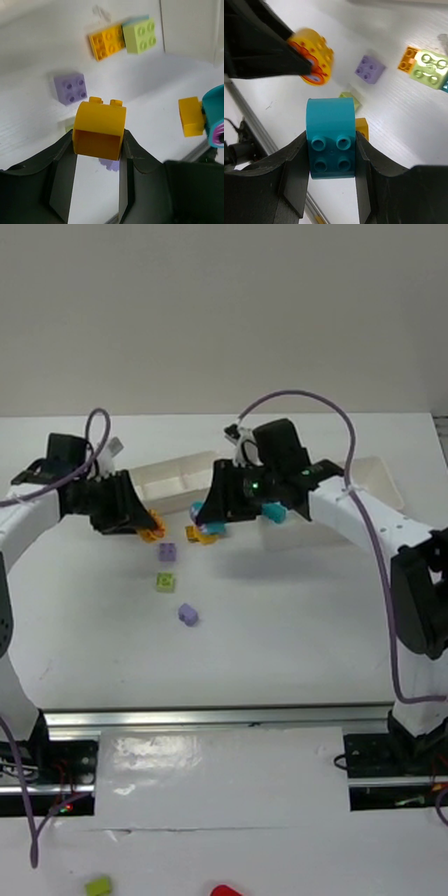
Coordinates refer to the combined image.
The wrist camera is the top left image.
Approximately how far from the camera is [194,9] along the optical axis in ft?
0.817

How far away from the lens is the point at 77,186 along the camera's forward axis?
29.6 cm

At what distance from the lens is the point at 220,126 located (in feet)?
0.506

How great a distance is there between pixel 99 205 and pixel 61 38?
0.304m

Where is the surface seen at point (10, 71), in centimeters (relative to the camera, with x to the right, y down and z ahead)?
(-10.5, -4.2, 18.3)

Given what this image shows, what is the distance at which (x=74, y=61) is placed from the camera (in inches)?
8.93

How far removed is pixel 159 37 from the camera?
31.2 centimetres

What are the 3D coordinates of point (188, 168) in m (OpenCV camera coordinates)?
(0.014, 0.011, 0.035)

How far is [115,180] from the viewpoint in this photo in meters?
0.357

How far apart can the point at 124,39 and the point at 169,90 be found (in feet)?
0.603

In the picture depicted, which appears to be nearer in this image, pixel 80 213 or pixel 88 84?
pixel 88 84

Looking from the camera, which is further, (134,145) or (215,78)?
(215,78)

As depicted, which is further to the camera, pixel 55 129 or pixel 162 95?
pixel 162 95

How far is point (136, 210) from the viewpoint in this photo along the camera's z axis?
0.204 feet

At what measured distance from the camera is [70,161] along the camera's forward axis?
0.381 ft

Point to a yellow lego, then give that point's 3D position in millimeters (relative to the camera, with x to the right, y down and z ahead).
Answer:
(99, 128), at (-8, 10, 115)

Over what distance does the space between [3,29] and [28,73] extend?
48 millimetres

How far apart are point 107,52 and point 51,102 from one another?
92 mm
